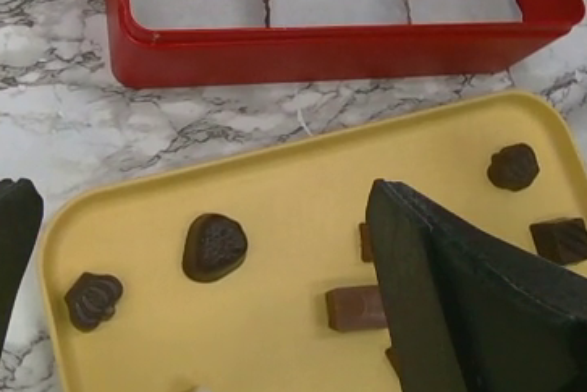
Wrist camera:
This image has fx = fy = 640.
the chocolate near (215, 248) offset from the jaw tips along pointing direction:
0.062 m.
